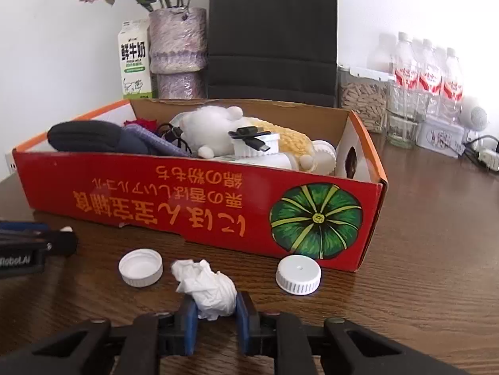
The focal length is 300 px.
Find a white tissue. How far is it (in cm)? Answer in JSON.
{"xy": [212, 291], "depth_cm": 13.2}
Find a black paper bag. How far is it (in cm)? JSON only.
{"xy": [272, 20], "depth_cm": 44.9}
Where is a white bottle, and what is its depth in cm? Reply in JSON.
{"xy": [431, 76], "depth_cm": 43.7}
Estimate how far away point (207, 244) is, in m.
0.222
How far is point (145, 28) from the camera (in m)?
0.542
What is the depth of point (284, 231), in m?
0.192
